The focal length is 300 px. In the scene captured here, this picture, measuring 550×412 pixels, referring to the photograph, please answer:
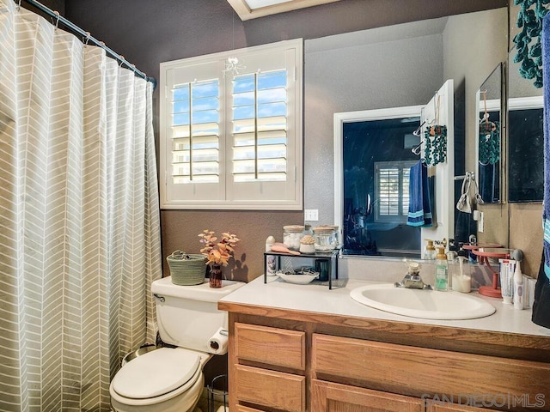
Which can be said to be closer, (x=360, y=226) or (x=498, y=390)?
(x=498, y=390)

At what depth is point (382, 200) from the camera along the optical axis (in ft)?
5.20

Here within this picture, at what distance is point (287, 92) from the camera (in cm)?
177

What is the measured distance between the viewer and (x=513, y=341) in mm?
925

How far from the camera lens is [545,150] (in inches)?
32.7

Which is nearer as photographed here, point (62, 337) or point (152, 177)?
point (62, 337)

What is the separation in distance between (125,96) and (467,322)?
2026 mm

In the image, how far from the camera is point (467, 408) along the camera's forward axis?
3.15ft

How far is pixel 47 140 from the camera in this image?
4.58 ft

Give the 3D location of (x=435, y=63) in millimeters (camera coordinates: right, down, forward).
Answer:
(810, -719, 1522)

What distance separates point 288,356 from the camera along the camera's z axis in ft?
3.82

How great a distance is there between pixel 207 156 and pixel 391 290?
132 cm

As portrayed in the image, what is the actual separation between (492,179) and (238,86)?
4.83 feet

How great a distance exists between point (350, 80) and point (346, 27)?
0.32 m

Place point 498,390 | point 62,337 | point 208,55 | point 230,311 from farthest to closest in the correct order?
point 208,55 > point 62,337 > point 230,311 > point 498,390

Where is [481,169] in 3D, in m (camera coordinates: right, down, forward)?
(1.01, -0.18, 1.47)

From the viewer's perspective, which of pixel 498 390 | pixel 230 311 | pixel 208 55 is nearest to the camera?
pixel 498 390

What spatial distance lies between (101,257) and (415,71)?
190cm

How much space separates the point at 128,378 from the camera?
1.38m

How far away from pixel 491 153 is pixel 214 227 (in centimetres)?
157

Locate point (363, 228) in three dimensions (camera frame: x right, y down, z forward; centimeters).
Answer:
(48, 12, 163)

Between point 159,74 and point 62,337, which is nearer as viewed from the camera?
point 62,337

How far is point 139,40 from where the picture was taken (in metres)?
2.12
